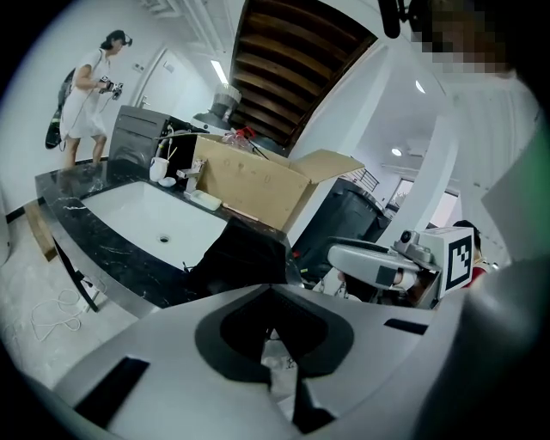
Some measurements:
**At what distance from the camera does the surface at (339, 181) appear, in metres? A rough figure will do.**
0.93 metres.

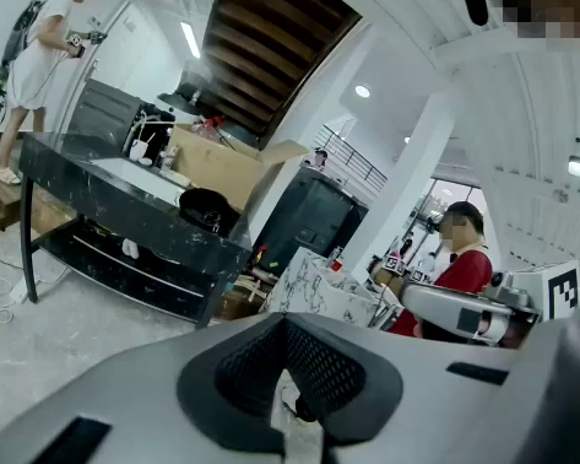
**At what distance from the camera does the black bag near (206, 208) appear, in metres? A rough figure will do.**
0.61 metres.

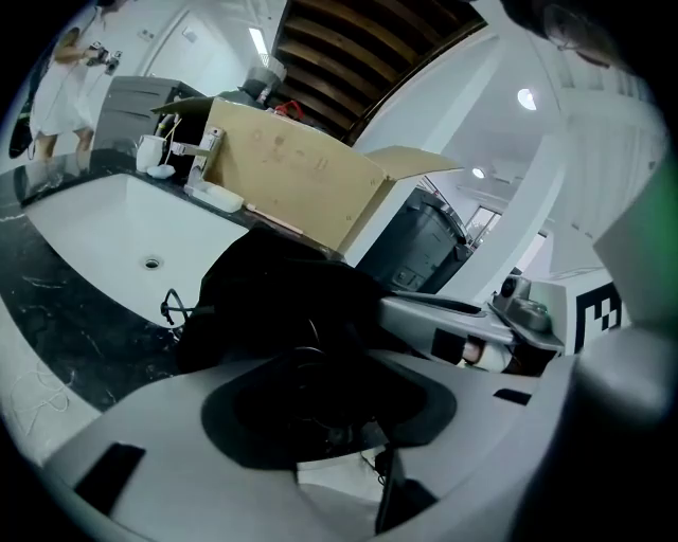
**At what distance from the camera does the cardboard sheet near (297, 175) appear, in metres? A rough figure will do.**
0.38 metres.

